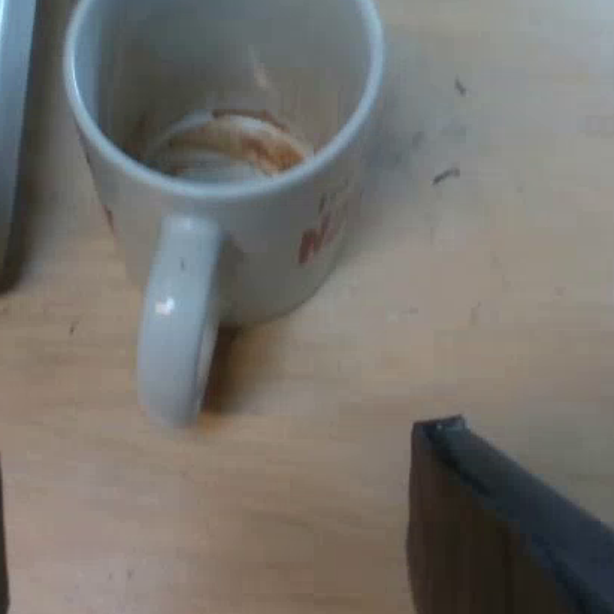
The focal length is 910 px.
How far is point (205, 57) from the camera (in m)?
0.293
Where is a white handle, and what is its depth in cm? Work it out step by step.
Position in the image: (178, 320)
Opposite edges: (163, 419), (196, 219)
Apparent size = √((196 - 163)² + (419 - 219)²) = 203 px
Physical size ≈ 5.5 cm
Distance = focal length × physical size / apparent size = 910 × 5.5 / 203 = 24.7 cm
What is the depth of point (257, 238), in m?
0.243
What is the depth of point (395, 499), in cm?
28.8
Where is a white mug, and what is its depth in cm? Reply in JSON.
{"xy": [241, 21], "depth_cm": 27.7}
